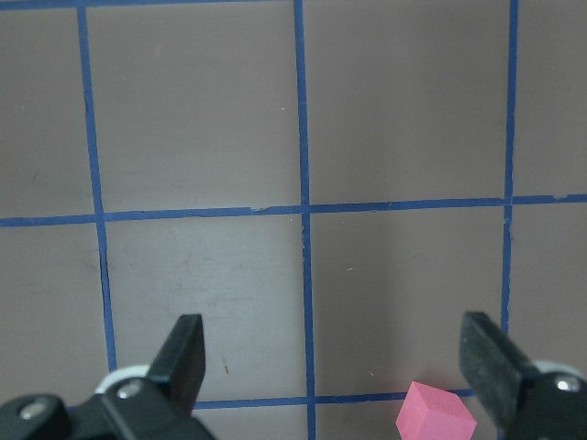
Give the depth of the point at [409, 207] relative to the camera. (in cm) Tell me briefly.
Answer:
50.0 cm or so.
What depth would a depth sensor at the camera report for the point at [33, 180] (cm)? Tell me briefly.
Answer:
48.5 cm, roughly.
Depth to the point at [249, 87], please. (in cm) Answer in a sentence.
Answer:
Its depth is about 47.9 cm.
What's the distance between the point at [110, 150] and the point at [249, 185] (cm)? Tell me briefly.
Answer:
roughly 16.1 cm
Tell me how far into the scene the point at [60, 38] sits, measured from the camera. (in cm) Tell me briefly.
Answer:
Roughly 46.7 cm from the viewpoint.
